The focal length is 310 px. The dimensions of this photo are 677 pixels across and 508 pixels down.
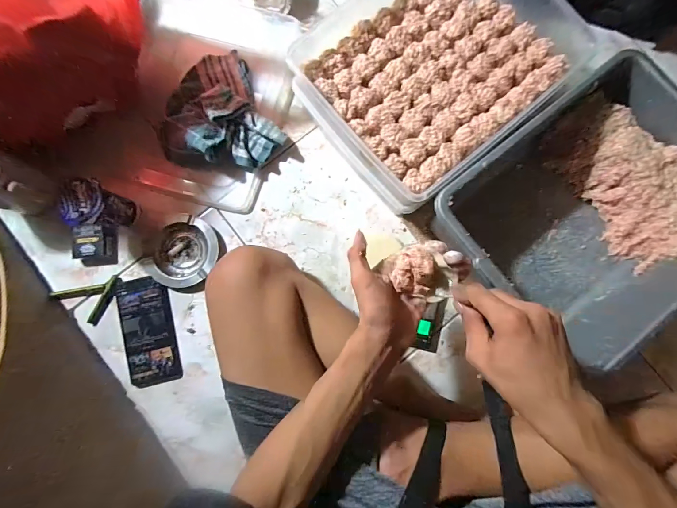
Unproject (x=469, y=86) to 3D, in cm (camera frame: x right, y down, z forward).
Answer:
(19.5, -24.8, 46.8)

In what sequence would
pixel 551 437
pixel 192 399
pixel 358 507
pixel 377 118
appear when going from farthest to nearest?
pixel 192 399, pixel 377 118, pixel 358 507, pixel 551 437

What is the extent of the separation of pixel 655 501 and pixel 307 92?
0.57 m

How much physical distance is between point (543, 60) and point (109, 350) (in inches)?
31.61

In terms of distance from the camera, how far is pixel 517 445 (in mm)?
402

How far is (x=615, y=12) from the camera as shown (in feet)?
1.84

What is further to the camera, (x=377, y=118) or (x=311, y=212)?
(x=311, y=212)

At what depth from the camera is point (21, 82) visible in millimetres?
434

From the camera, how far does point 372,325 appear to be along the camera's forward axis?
33.8cm

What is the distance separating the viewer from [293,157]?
548 millimetres

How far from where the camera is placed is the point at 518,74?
47.0cm

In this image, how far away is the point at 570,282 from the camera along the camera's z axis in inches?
20.47

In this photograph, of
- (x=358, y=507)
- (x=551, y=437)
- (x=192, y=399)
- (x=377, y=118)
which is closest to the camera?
(x=551, y=437)

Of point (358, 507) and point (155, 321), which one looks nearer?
point (358, 507)

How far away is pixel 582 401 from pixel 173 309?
53.8 centimetres

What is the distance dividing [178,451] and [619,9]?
1057 mm

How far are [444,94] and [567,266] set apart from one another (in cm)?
34.8

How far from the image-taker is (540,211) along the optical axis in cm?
53.3

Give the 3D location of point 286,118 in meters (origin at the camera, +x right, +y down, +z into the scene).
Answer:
(-0.091, -0.239, 0.554)

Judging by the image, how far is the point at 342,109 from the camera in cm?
45.2

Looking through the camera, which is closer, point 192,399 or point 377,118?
point 377,118

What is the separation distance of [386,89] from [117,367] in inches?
23.33

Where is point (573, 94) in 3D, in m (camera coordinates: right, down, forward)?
(0.321, -0.218, 0.431)
